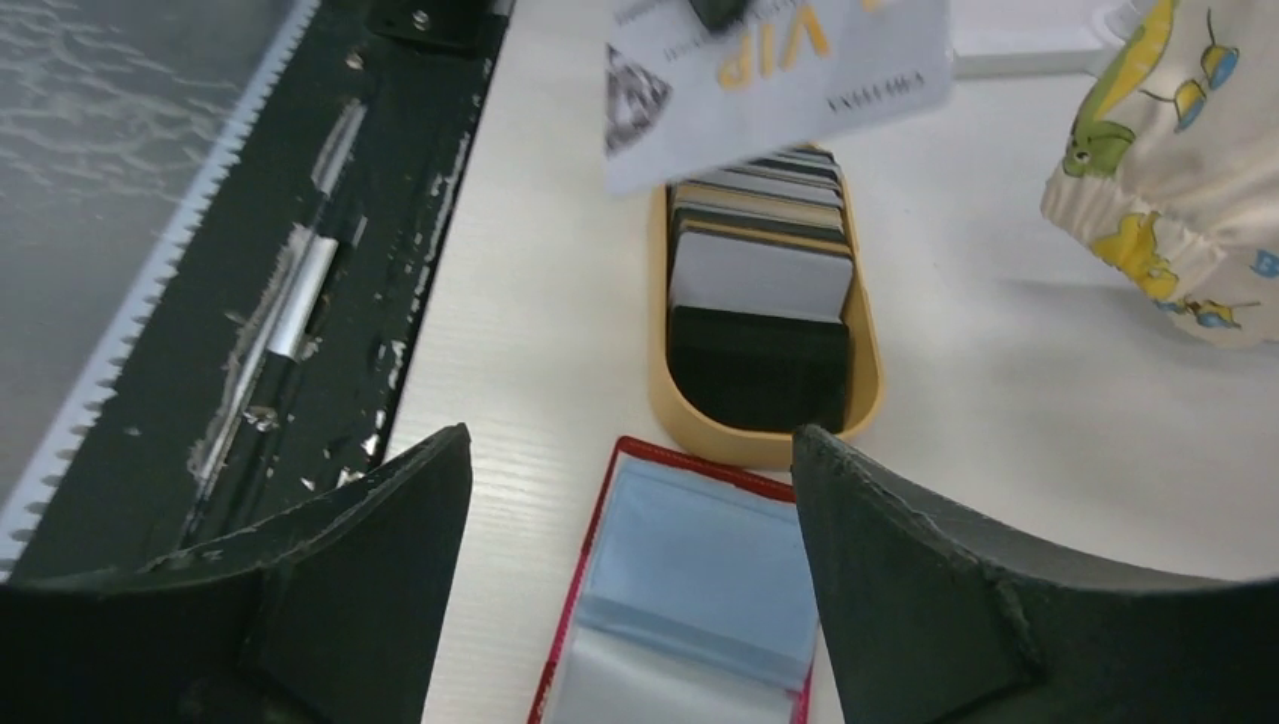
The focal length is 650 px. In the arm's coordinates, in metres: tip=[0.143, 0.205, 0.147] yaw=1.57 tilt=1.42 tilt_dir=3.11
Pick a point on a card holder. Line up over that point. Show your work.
Card holder: pixel (685, 640)
Where the gripper would land: (575, 573)
Error right in the image ≈ 0.043 m
Error up in the image ≈ -0.026 m
Image right, in the arm's axes = (cos(yaw), sin(yaw)) = (cos(1.57), sin(1.57)) = (0.001, 1.000)
Image up, in the arm's axes = (-sin(yaw), cos(yaw)) = (-1.000, 0.001)
Move = error right · image right + error up · image up = 0.043 · (0.001, 1.000) + (-0.026) · (-1.000, 0.001) = (0.026, 0.043) m
Target = tip + move = (0.143, 0.205) + (0.026, 0.043) = (0.169, 0.248) m
Distance to move = √(0.026² + 0.043²) = 0.050 m
Lined up to begin with (within 0.02 m)? 0.050 ≥ 0.02, so no
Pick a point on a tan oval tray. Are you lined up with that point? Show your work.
Tan oval tray: pixel (730, 445)
Where the gripper would land: (575, 573)
Error right in the image ≈ 0.061 m
Error up in the image ≈ 0.049 m
Image right, in the arm's axes = (cos(yaw), sin(yaw)) = (cos(1.57), sin(1.57)) = (0.001, 1.000)
Image up, in the arm's axes = (-sin(yaw), cos(yaw)) = (-1.000, 0.001)
Move = error right · image right + error up · image up = 0.061 · (0.001, 1.000) + 0.049 · (-1.000, 0.001) = (-0.049, 0.061) m
Target = tip + move = (0.143, 0.205) + (-0.049, 0.061) = (0.094, 0.266) m
Distance to move = √((-0.049)² + 0.061²) = 0.078 m
Lined up (within 0.02 m)? 0.078 ≥ 0.02, so no
